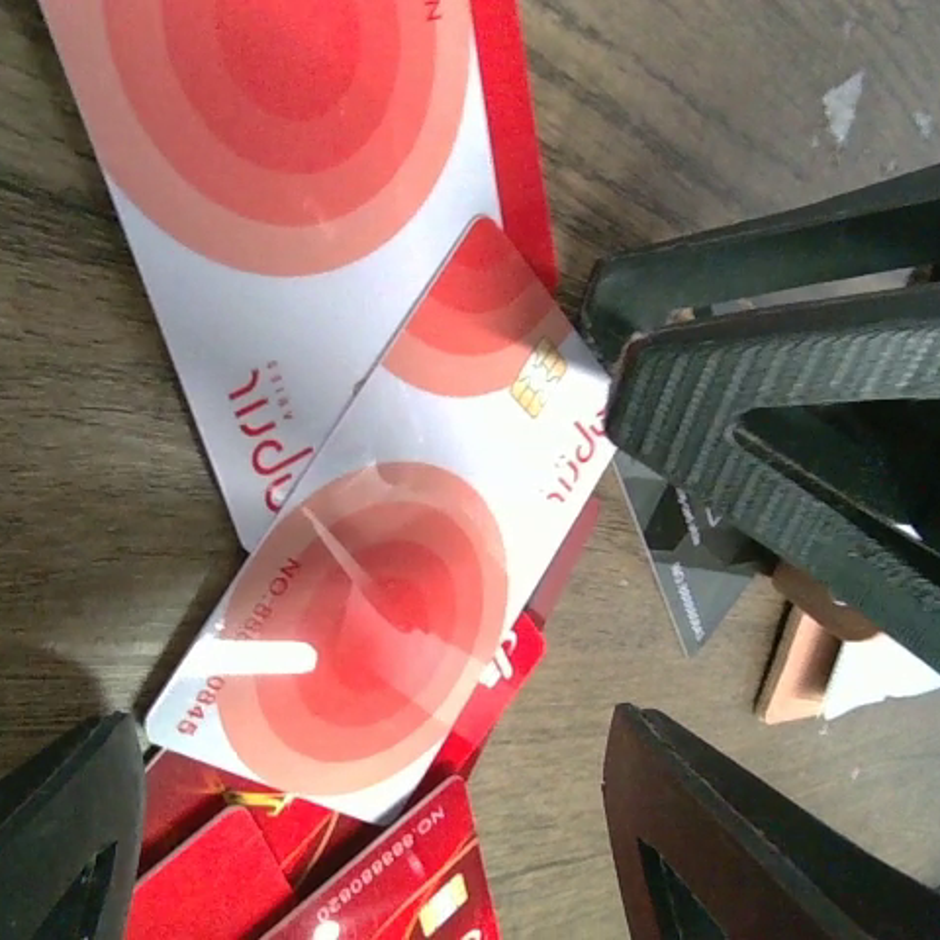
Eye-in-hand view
Pushing it toward the image centre, which direction does the red VIP card at x=220, y=886 go: right or left?
right
If the pink-white card at x=422, y=527 is handed over to where the red VIP card at x=220, y=886 sits, which way does it travel in the image, right or left?
left
